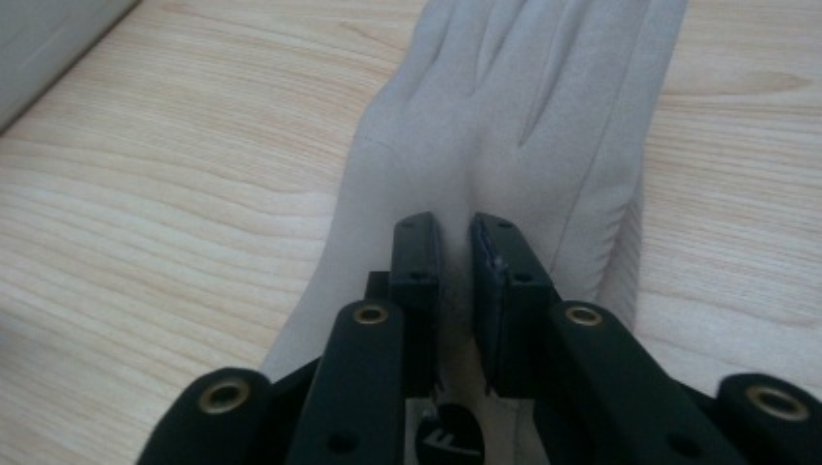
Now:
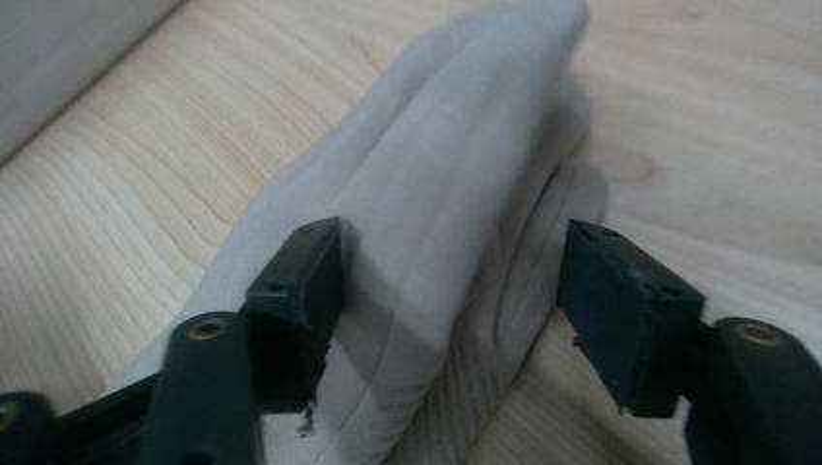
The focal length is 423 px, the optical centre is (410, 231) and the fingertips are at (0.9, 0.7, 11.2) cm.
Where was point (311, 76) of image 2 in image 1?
[315, 59]
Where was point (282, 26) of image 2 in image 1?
[256, 27]
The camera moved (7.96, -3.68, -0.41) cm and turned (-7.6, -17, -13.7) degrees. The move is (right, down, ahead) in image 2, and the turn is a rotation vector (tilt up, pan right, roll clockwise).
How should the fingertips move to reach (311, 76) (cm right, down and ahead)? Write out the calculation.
Same point in image 1: (315, 59)
Lens distortion: small
Without the rotation = (315, 59) rotated by (7.6, 17, 13.7) degrees = (492, -12)
Parallax in x = 492 - 311 = 181 px
Pixels from centre = 492 - 410 = 82 px
Depth = (focal length · move right - pixels from centre · move ahead) / parallax = (423 · 7.96 - 82 · (-0.41)) / 181 = (3367.08 - (-33.62)) / 181 = 3400.7 / 181 = 18.8 cm
Right of the camera = (x - centre x) · depth / focal length = (311 - 410) · 18.8 / 423 = -4.4 cm
Down from the camera = (y - centre y) · depth / focal length = (76 - 231) · 18.8 / 423 = -6.9 cm
From the fingertips = (right, down, depth) - fingertips = (-4.4, -6.9, 18.8) - (0.9, 0.7, 11.2) = (-5.3, -7.6, 7.6) cm
Between the fingers? no
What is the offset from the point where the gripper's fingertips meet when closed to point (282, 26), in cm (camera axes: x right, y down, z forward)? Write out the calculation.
Same point in image 1: (256, 27)
Lens distortion: small
Without the rotation = (256, 27) rotated by (7.6, 17, 13.7) degrees = (440, -53)
Parallax in x = 440 - 282 = 158 px
Pixels from centre = 440 - 410 = 30 px
Depth = (focal length · move right - pixels from centre · move ahead) / parallax = (423 · 7.96 - 30 · (-0.41)) / 158 = (3367.08 - (-12.3)) / 158 = 3379.38 / 158 = 21.4 cm
Right of the camera = (x - centre x) · depth / focal length = (282 - 410) · 21.4 / 423 = -6.5 cm
Down from the camera = (y - centre y) · depth / focal length = (26 - 231) · 21.4 / 423 = -10.4 cm
From the fingertips = (right, down, depth) - fingertips = (-6.5, -10.4, 21.4) - (0.9, 0.7, 11.2) = (-7.4, -11.1, 10.2) cm
Between the fingers? no
